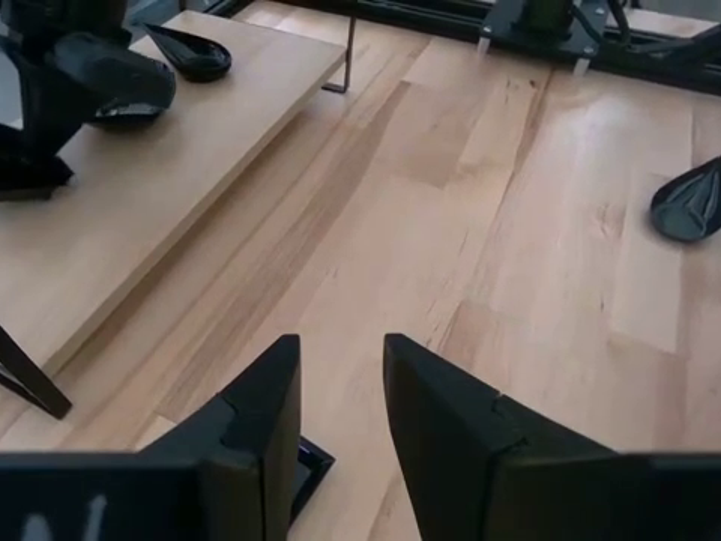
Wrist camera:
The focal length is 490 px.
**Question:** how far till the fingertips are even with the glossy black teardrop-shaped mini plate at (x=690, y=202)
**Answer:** 27.9 centimeters.

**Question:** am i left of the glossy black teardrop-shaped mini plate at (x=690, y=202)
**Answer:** Yes.

